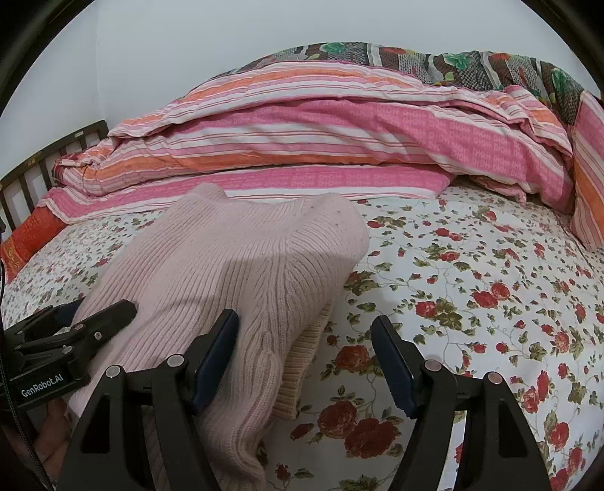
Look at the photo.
<question>If I'm looking through this camera, how far away is point (138, 297)?</question>
<answer>13.2 cm.</answer>
<question>Estimate how far from the lens point (222, 304) is.</question>
<answer>12.1 cm.</answer>
<question>In this picture, how far from the camera is the striped pink-and-orange quilt @ (321, 144)?</question>
<answer>33.2 cm.</answer>
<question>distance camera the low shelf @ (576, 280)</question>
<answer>Not in frame.</answer>
